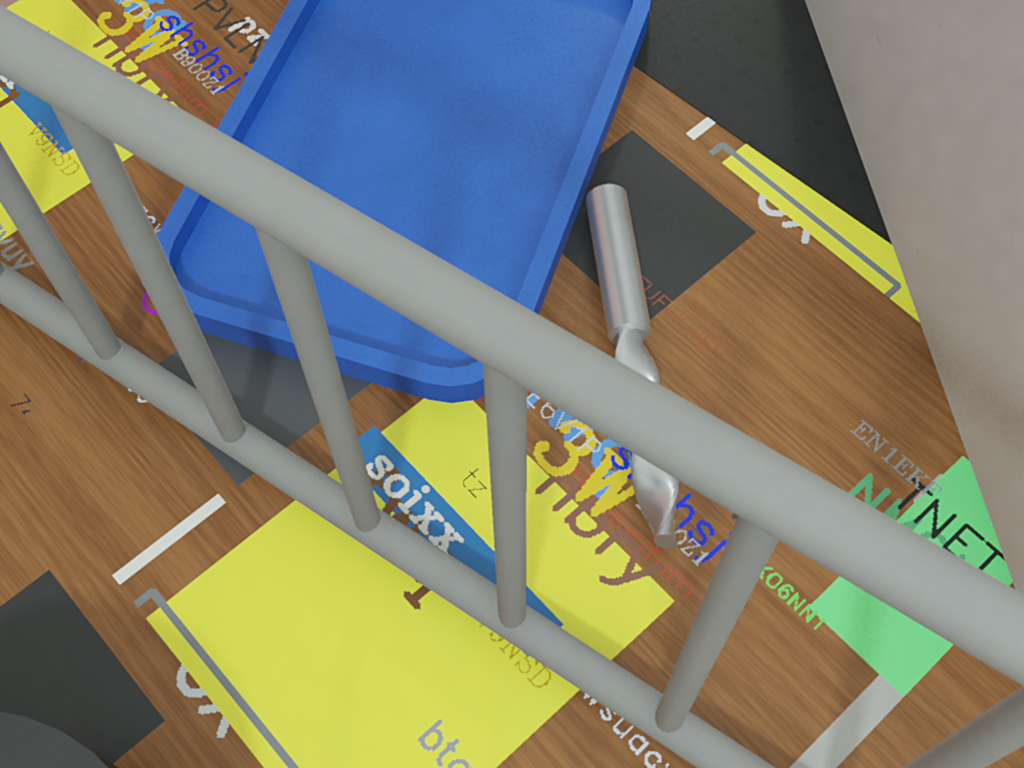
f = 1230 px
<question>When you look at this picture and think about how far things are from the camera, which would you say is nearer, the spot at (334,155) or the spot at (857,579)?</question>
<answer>the spot at (857,579)</answer>
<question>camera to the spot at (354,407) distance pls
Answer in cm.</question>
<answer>35.0 cm</answer>
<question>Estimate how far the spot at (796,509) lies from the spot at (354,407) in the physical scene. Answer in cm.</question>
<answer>20.2 cm</answer>
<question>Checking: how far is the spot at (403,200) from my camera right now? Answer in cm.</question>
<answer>37.9 cm</answer>
